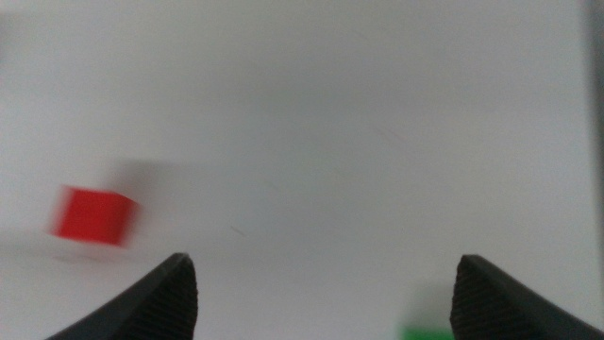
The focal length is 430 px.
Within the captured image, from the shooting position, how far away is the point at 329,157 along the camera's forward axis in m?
0.464

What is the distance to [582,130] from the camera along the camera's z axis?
45.4 cm

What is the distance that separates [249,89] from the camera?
0.497 m

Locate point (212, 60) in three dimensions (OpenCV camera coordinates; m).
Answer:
(-0.099, -0.133, 0.512)

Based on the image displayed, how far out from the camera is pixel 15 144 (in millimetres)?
492

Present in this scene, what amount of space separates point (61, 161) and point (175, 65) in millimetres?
168

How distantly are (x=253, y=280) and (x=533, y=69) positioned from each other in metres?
0.385

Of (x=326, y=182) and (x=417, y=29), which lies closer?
(x=326, y=182)

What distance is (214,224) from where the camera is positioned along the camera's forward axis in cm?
44.9

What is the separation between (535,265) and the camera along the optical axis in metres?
0.415

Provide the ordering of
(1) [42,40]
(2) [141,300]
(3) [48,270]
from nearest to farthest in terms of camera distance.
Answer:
(2) [141,300], (3) [48,270], (1) [42,40]

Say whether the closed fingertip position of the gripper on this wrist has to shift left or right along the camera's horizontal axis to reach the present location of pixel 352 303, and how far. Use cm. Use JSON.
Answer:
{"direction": "right", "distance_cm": 4.8}

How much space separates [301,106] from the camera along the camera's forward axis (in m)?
0.485

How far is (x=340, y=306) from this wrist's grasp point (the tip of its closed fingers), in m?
0.315

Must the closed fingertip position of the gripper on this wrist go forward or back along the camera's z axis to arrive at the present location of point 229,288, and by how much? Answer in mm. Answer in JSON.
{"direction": "forward", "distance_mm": 309}

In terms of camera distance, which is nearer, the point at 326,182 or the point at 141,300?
the point at 141,300

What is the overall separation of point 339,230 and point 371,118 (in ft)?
0.431

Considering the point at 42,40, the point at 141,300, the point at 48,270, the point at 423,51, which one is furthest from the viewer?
the point at 42,40

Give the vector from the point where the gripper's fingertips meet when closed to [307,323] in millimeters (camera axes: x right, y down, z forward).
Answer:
(4, 114, 294)

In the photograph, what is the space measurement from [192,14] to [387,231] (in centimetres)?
35.4

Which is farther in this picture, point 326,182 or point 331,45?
point 331,45

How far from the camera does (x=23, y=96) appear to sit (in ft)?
1.681

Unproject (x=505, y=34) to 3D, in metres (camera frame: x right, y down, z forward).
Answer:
(0.242, -0.159, 0.496)

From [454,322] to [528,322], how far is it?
0.037 metres

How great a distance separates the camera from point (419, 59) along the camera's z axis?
0.493 metres

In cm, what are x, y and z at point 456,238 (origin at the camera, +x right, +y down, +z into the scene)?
(16.1, 6.7, 42.9)

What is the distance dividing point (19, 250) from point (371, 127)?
15.70 inches
